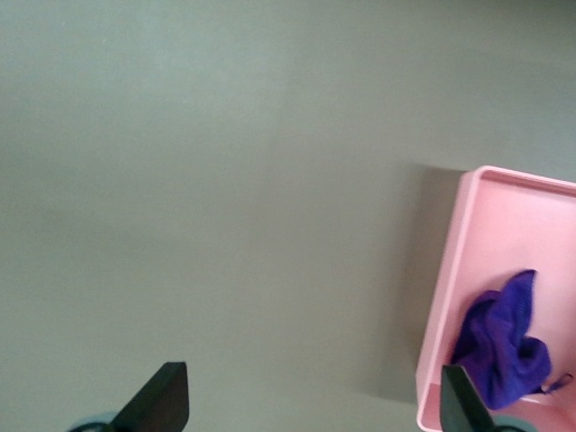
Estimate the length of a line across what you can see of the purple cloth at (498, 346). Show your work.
Actual size: about 13.8 cm
Opposite edges: (489, 291), (508, 405)
Apparent size = sqrt((508 - 489)^2 + (405 - 291)^2) = 116 px
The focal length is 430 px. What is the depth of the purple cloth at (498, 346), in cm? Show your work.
Distance = focal length * actual size / apparent size = 430 * 13.8 / 116 = 51.2 cm
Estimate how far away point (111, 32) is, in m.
0.549
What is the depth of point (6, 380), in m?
0.626
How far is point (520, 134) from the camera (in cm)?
54.9
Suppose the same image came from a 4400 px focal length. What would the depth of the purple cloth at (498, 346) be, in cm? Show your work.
Distance = focal length * actual size / apparent size = 4400 * 13.8 / 116 = 523.4 cm
